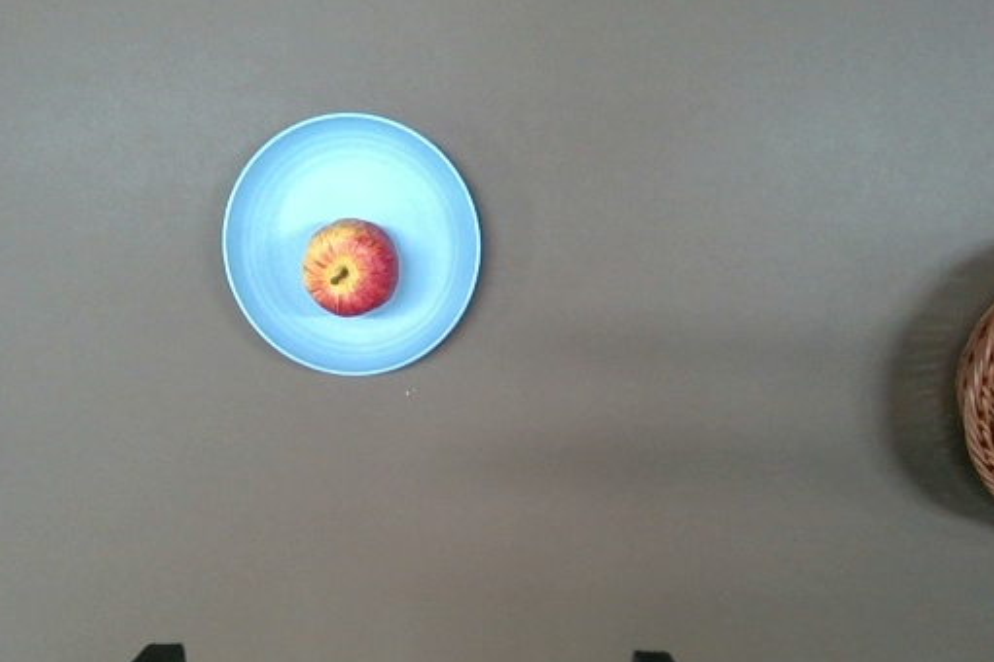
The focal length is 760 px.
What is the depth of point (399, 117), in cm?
58.1
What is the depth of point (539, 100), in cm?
57.8
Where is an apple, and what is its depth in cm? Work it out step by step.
Pixel: (349, 256)
Edges: (351, 219), (351, 314)
Span in pixels = 314 - 219 = 95 px
Real span: about 6.9 cm
Depth = focal length * real span / span in pixels = 760 * 6.9 / 95 = 55.2 cm
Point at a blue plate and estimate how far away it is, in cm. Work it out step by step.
Pixel: (341, 166)
Edges: (352, 113), (352, 374)
Span in pixels = 374 - 113 = 261 px
Real span: about 19.9 cm
Depth = focal length * real span / span in pixels = 760 * 19.9 / 261 = 57.9 cm
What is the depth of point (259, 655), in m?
0.692
